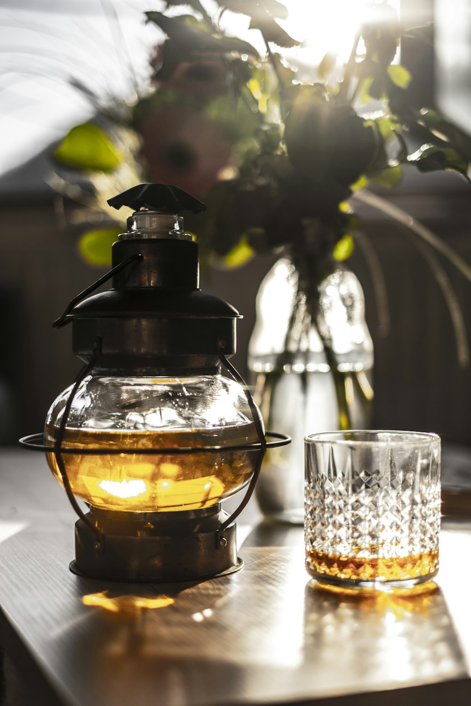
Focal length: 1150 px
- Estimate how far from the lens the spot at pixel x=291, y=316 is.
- Approx. 0.903 m.
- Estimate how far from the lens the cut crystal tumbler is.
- Approx. 0.674 m.
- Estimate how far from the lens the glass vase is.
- Approx. 0.885 m.
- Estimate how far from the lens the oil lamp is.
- Approx. 0.681 m.
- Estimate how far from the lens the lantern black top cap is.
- Approx. 0.699 m.
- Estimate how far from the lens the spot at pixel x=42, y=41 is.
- Approx. 0.999 m.
